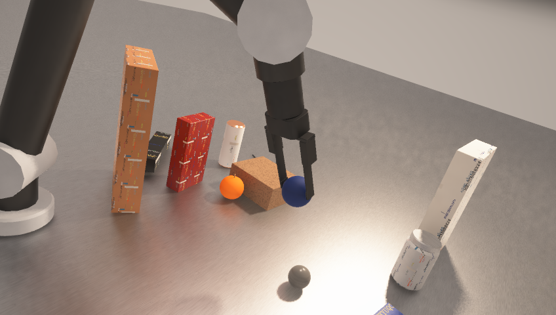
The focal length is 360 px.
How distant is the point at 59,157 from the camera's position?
34.43 inches

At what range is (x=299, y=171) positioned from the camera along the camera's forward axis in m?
1.175

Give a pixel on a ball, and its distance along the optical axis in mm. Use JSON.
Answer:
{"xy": [294, 191], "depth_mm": 628}

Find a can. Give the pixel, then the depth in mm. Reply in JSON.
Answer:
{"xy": [231, 143], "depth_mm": 1024}

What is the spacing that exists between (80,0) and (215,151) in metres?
0.678

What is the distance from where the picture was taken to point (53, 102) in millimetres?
565

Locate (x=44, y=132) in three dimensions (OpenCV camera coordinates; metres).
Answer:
(-0.379, -0.040, 0.587)

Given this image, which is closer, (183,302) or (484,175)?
(183,302)

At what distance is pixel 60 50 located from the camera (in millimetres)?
522

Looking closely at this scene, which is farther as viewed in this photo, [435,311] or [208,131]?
[208,131]

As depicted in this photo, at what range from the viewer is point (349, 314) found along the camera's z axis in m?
0.653

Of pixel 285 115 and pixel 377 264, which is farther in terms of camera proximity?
pixel 377 264

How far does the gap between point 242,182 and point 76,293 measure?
1.435 ft

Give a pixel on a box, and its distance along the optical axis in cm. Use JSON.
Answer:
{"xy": [189, 150], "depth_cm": 84.1}

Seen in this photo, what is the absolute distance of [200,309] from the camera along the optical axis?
1.888ft

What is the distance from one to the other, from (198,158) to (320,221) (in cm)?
34.5

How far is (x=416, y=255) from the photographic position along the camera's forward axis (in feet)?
2.395

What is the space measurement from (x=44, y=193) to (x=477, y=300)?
0.915 metres

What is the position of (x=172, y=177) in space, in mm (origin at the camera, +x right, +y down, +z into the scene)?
(-251, 48, 864)

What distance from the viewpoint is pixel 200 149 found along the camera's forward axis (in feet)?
2.895
